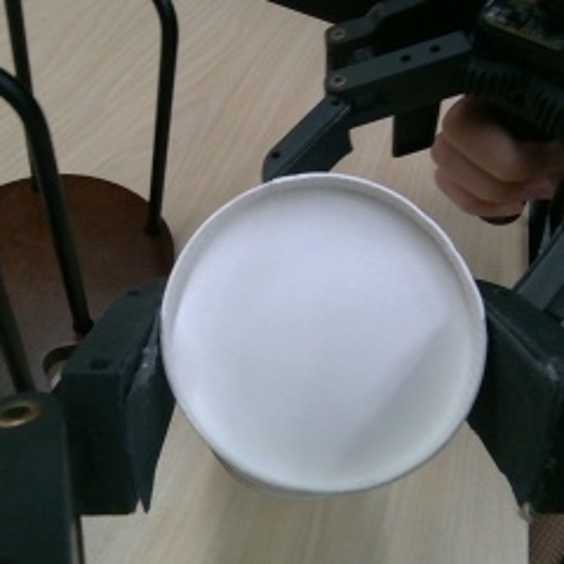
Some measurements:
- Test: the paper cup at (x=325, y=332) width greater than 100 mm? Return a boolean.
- False
